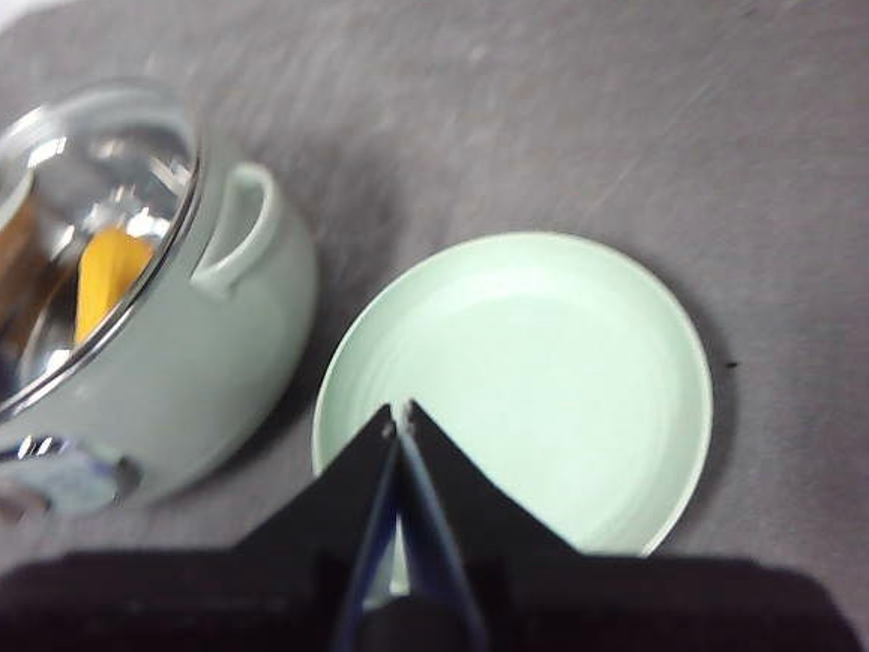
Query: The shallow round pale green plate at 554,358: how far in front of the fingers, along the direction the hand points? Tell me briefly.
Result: 202mm along the approach axis.
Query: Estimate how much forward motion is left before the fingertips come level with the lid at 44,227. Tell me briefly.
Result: It's 336mm.
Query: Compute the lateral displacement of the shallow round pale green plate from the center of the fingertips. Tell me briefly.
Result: 81mm to the right, roughly.
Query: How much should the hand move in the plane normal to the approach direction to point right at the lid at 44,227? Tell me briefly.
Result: You'd move 244mm to the left and 57mm down.
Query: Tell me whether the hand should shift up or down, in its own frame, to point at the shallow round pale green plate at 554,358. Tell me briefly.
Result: Shift down.
